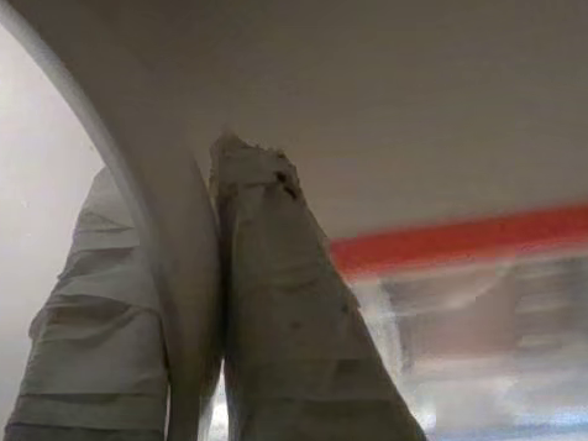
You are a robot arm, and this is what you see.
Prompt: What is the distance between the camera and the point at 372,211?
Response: 18.8 cm

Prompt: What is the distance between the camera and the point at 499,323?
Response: 38.8 cm

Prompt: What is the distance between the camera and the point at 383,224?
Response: 18.8 cm

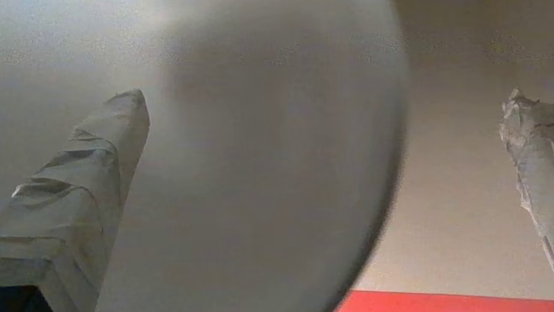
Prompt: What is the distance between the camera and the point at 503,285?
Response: 14.0 cm

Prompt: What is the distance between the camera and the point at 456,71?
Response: 14.2 cm

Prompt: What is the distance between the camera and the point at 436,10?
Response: 14.1 cm

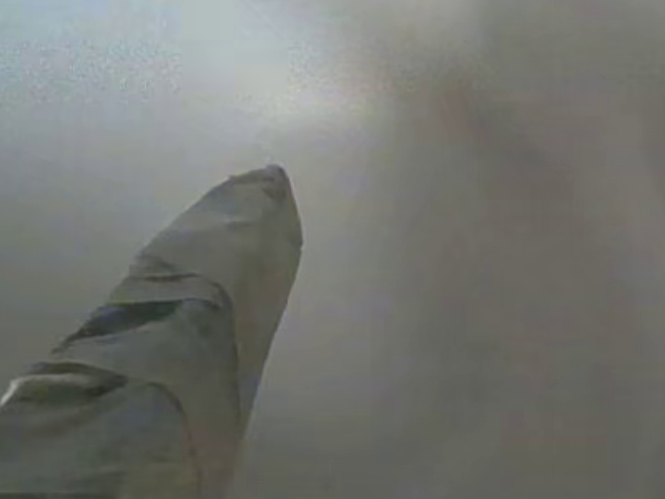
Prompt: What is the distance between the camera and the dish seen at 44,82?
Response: 15.9 cm

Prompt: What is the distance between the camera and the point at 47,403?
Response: 9.6 cm

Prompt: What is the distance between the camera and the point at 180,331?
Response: 10.3 cm

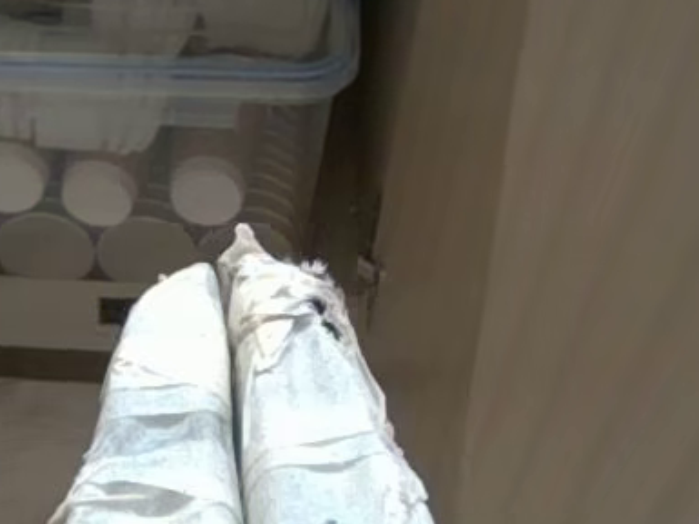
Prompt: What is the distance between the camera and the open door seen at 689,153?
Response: 39.3 cm

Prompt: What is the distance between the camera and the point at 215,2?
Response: 90.9 cm

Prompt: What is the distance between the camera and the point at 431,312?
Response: 70.0 cm

